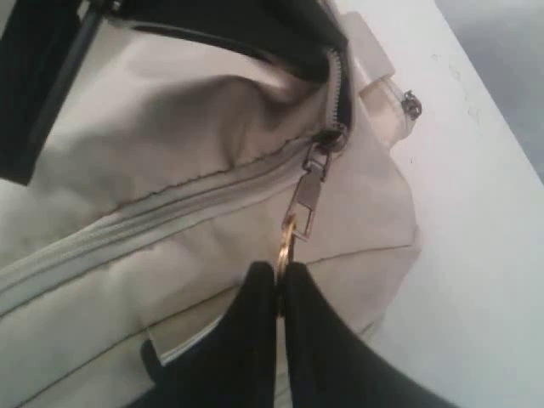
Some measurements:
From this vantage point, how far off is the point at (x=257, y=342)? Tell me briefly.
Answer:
The camera is separated from the point at (x=257, y=342) by 3.1 in.
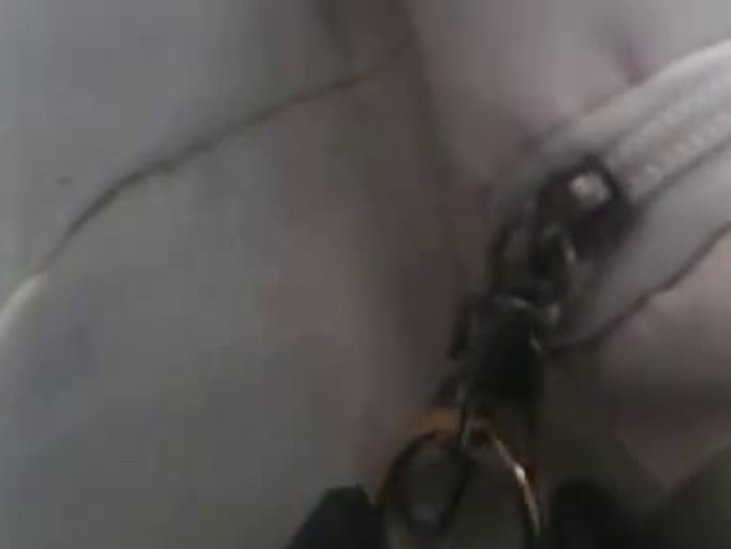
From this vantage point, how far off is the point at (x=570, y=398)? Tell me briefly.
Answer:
The camera is separated from the point at (x=570, y=398) by 4.4 in.
